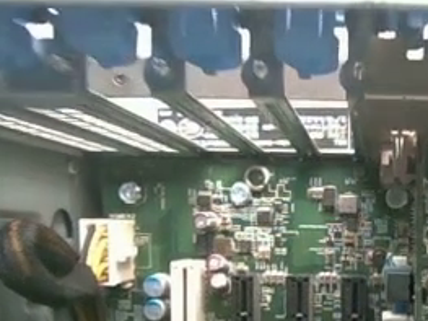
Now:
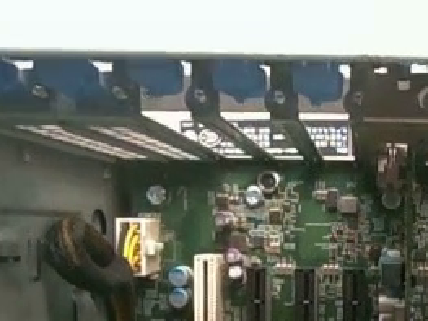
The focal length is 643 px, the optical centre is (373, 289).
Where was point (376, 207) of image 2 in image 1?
[379, 207]
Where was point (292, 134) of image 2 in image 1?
[280, 120]
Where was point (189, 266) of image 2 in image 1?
[166, 274]
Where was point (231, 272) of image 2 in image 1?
[215, 281]
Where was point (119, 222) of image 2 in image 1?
[84, 224]
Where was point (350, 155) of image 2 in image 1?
[350, 148]
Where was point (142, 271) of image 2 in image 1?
[111, 280]
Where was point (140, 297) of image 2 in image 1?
[112, 308]
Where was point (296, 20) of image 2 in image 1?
out of view
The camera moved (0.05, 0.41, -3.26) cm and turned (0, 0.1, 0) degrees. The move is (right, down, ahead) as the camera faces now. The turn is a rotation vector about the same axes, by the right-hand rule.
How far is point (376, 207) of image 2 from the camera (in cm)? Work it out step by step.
Same point in image 1: (379, 207)
Lens distortion: small
Without the rotation = (379, 207) rotated by (0, -0.1, 0) degrees = (378, 207)
Disparity in x = 378 - 376 = 2 px, too small to triangulate
Depth ~ 27.4 cm
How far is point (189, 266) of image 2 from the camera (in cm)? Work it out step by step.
Same point in image 1: (166, 274)
Lens distortion: small
Without the rotation = (166, 274) rotated by (0, -0.1, 0) degrees = (165, 274)
Disparity in x = 165 - 189 = -24 px
Pixels from centre = 165 - 373 = -208 px
Depth = (focal length * move right - pixels from centre * move ahead) / disparity = (643 * 0.05 - (-208) * (-3.26)) / (-24) = (32.15 - 678.08) / (-24) = -645.93 / (-24) = 26.9 cm
